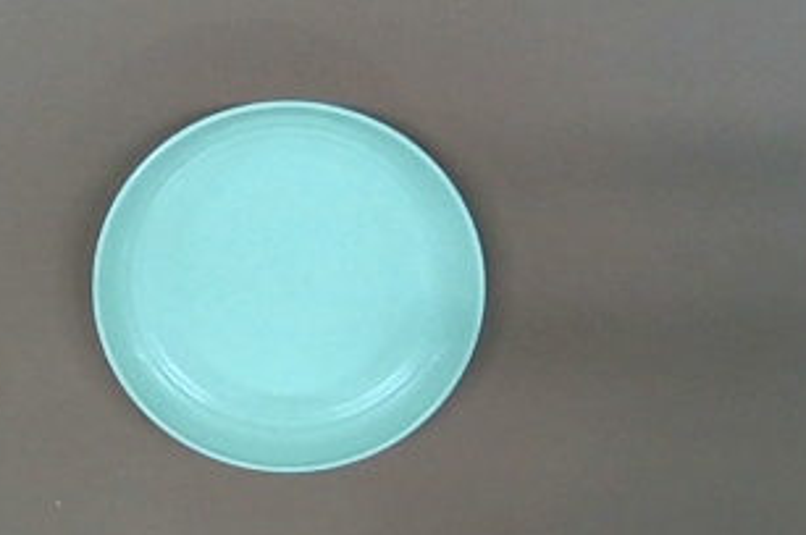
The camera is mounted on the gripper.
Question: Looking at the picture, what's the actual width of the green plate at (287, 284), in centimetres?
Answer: 19.9 cm wide.

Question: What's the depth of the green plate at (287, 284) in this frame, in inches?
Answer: About 21.1 in from the camera.

